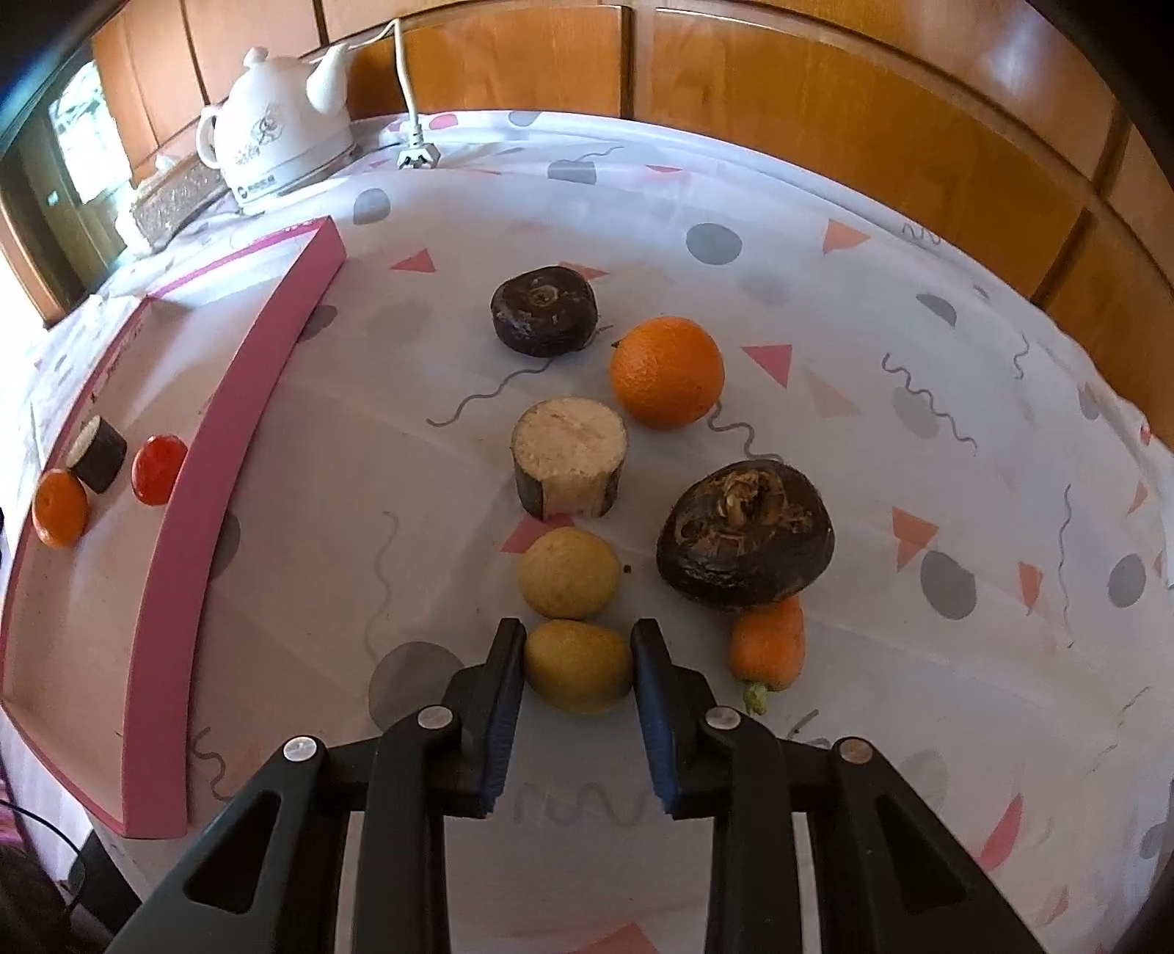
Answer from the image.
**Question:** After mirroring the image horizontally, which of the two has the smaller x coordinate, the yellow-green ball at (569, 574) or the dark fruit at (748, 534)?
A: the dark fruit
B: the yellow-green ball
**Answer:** A

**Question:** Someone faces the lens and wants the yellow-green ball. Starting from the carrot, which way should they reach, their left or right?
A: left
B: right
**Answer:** B

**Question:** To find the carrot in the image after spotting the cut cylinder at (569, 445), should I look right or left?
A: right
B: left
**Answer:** A

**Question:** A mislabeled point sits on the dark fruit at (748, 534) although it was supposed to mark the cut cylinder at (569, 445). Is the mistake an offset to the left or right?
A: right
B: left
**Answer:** A

